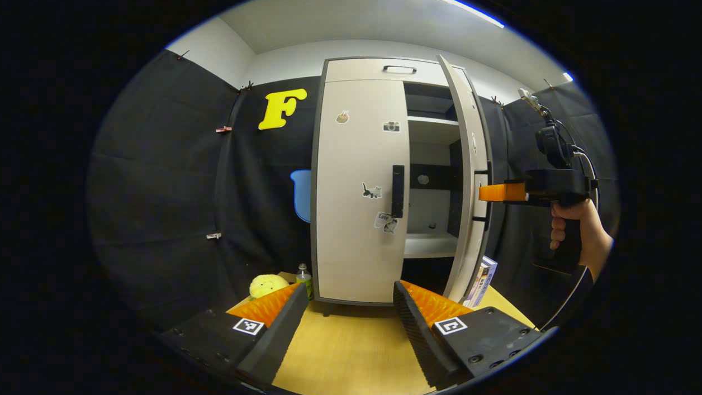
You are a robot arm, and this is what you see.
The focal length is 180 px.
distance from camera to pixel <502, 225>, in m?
0.715 metres
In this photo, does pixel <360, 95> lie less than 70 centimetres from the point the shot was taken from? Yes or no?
Yes
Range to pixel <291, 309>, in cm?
9.6 centimetres
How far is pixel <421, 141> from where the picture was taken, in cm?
70.6 centimetres
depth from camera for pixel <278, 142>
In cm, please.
88.9 centimetres
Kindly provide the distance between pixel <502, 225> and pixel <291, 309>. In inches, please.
42.4 inches
